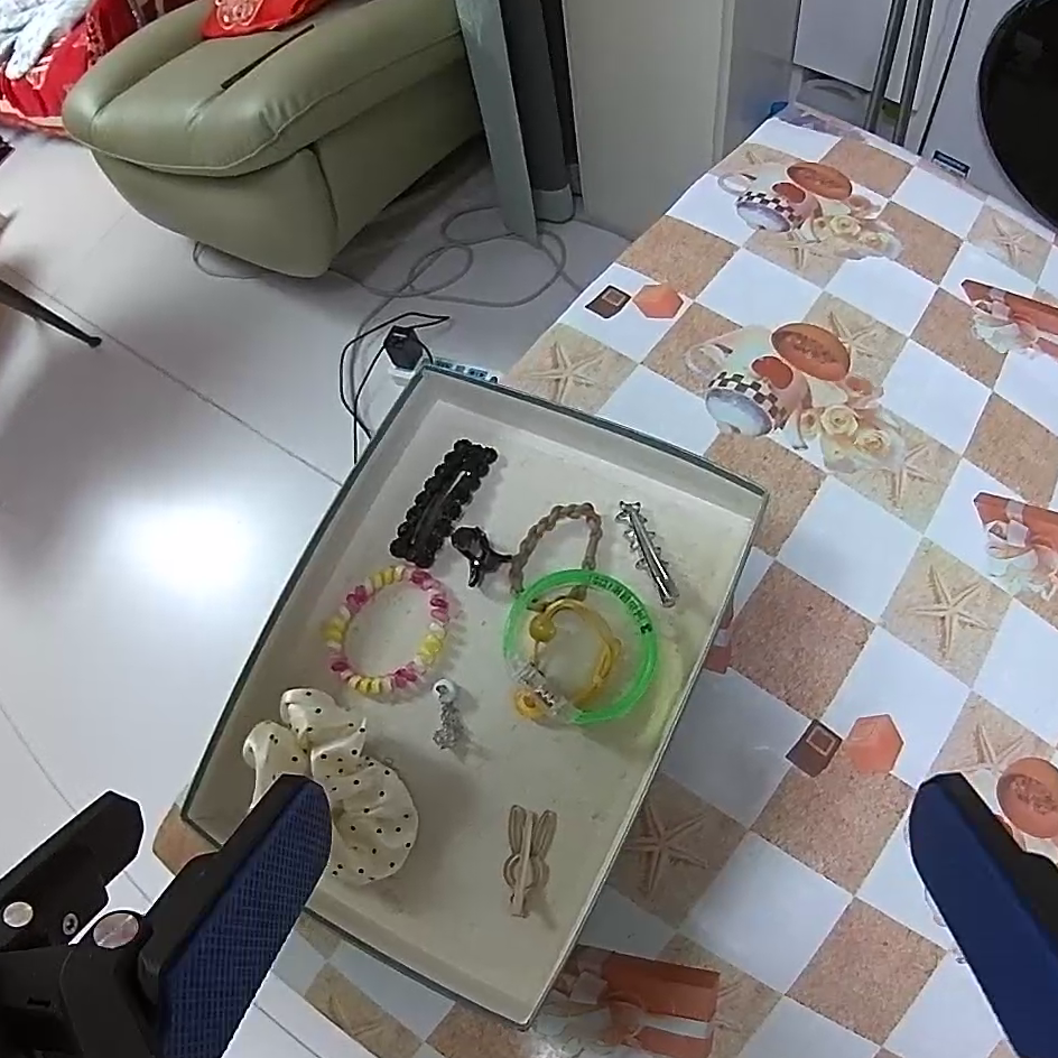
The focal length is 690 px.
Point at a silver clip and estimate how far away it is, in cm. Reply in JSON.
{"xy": [649, 550], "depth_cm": 36.3}
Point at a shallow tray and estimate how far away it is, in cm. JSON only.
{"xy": [705, 483], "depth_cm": 36.5}
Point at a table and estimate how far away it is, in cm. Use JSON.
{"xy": [918, 606], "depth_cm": 35.9}
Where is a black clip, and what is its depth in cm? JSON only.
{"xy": [444, 502], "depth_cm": 37.3}
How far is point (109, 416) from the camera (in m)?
1.110
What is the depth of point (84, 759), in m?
0.907
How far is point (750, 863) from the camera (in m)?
0.321
